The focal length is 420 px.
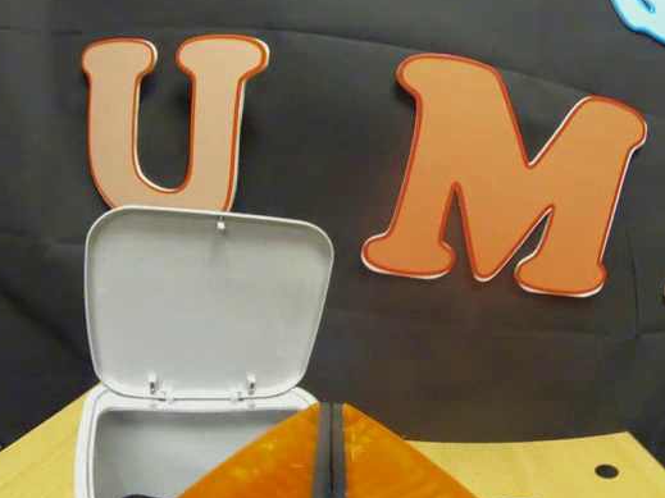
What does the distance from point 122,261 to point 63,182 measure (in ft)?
1.318

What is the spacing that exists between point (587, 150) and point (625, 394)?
56.2cm

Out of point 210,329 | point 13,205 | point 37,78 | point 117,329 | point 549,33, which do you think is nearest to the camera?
point 117,329

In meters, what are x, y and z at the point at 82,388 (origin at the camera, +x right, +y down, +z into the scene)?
(-0.517, 0.344, 0.704)

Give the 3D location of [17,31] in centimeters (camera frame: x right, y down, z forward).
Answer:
(-53.1, -40.1, 44.1)

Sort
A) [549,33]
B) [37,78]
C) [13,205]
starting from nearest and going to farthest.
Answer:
[549,33] → [37,78] → [13,205]

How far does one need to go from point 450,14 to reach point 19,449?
97.5 centimetres

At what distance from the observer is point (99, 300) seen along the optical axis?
11.46 inches

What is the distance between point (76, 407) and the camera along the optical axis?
0.613m

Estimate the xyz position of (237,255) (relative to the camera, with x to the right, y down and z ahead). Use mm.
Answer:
(-78, 7, 331)

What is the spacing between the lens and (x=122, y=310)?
305 mm

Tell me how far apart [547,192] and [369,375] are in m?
0.408

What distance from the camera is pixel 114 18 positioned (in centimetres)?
45.8

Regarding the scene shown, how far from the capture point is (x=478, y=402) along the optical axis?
63.7 cm

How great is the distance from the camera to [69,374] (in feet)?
2.250

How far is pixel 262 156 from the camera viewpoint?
507 millimetres

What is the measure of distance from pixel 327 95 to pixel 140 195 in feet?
1.022

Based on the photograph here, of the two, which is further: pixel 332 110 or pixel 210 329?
pixel 332 110

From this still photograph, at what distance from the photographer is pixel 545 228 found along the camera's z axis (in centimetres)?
50.8

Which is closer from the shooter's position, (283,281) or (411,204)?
(283,281)

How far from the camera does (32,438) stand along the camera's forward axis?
483 millimetres

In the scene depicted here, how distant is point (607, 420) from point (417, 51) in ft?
2.820

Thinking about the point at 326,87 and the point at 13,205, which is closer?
the point at 326,87
